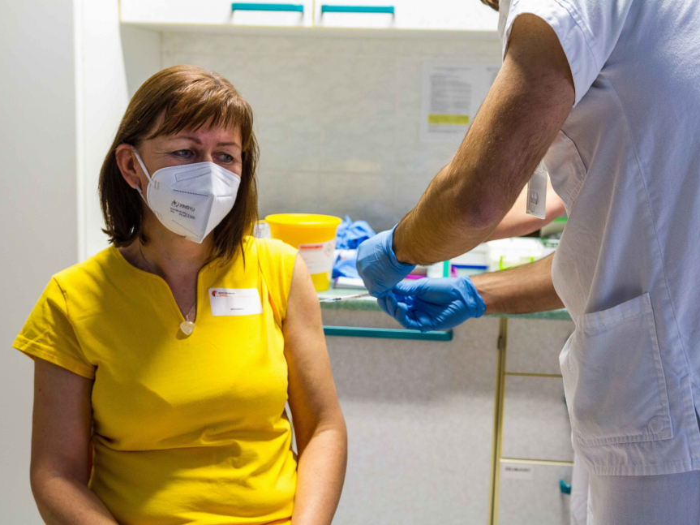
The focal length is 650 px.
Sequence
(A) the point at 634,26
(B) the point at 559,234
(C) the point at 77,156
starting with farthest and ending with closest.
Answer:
(B) the point at 559,234 > (C) the point at 77,156 > (A) the point at 634,26

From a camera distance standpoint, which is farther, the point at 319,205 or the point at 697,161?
the point at 319,205

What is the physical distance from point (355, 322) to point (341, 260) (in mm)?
245

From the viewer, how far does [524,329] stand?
1835 mm

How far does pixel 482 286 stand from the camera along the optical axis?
4.57ft

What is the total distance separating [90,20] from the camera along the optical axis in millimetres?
1803

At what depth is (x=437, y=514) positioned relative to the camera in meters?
1.94

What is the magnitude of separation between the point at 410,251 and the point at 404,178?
4.70ft

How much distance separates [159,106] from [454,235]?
583mm

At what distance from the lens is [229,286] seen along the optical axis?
122 centimetres

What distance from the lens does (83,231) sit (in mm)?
1817

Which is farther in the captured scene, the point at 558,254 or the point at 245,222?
the point at 245,222

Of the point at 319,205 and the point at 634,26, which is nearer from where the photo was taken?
the point at 634,26

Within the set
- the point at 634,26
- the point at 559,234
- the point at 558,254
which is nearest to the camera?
the point at 634,26

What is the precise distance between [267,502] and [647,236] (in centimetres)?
75

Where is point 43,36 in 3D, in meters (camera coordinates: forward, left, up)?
(1.73, 0.82, 0.61)

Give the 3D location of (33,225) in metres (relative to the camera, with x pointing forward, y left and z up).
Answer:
(1.82, 0.89, 0.10)

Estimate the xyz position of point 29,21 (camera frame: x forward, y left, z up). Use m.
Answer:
(1.72, 0.86, 0.65)

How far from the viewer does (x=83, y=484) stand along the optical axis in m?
1.10

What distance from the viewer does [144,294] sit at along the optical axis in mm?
1147

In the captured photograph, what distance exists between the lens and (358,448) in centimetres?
193

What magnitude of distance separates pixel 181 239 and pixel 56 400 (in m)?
0.35

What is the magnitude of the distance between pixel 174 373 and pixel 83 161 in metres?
0.95
